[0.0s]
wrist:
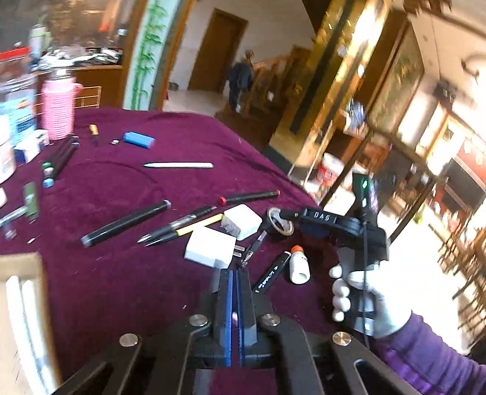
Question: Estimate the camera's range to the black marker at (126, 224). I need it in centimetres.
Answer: 27.3 cm

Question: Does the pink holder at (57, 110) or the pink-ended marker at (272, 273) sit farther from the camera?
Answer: the pink holder

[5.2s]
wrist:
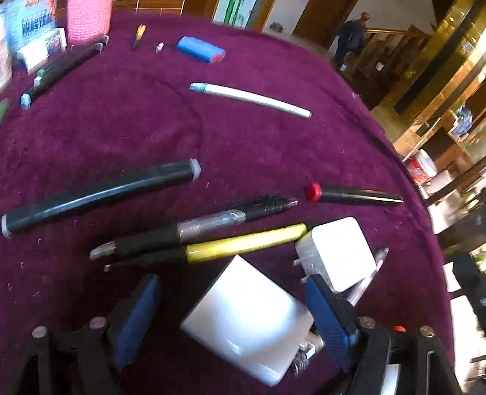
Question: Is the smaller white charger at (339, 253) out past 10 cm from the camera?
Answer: yes

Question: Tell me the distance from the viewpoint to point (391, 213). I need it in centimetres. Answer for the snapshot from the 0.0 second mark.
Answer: 283.3 cm

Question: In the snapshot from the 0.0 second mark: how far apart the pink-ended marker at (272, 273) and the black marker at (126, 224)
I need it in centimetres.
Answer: 21.1 cm

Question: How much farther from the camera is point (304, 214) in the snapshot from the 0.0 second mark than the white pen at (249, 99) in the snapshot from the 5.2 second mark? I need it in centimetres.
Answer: 6.3 cm

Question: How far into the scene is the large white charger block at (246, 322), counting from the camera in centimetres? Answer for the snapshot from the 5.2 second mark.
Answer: 9.4 cm

